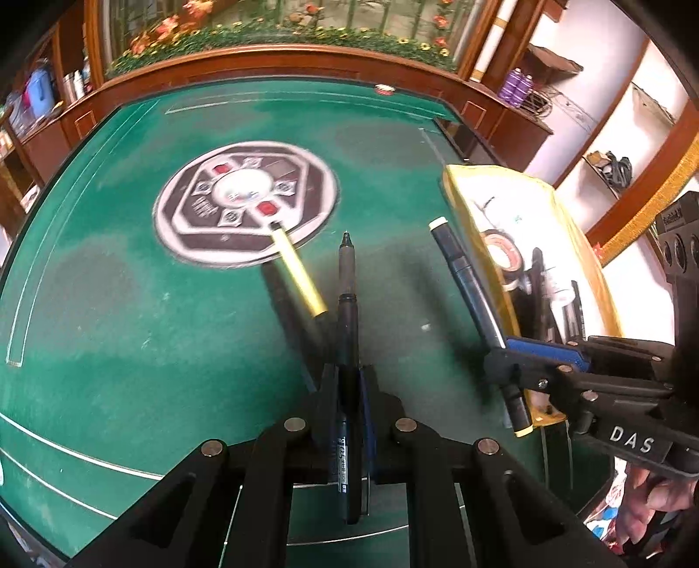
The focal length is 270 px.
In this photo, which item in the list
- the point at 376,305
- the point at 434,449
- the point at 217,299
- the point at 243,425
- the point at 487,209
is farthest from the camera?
the point at 487,209

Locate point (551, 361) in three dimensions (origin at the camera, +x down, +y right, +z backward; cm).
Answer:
(3.0, 10.1, -10.0)

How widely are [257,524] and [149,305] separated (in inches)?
7.65

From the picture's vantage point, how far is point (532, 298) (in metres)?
0.197

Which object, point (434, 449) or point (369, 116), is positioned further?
point (369, 116)

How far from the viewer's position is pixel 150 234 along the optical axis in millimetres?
200

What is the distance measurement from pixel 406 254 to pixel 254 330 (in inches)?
5.77

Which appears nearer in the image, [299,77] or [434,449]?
[434,449]

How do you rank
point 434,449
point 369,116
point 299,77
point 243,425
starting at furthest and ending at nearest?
point 299,77 → point 369,116 → point 243,425 → point 434,449

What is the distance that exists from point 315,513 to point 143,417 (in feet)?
0.436

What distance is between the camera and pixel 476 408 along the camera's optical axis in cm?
18.2

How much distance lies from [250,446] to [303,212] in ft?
0.689

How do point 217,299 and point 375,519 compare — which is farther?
point 217,299

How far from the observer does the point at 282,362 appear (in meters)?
0.175

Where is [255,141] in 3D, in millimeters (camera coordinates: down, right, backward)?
(-205, -115, -287)

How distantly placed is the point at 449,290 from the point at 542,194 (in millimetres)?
249

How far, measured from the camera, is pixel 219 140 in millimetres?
281

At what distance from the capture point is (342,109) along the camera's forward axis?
0.371 metres

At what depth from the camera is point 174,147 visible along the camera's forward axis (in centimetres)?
26.6

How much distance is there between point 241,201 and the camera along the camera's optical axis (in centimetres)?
23.3

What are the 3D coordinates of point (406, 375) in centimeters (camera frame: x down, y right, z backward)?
(5.3, 4.5, -18.6)

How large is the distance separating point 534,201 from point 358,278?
28.8 centimetres

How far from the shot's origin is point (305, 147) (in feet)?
0.963
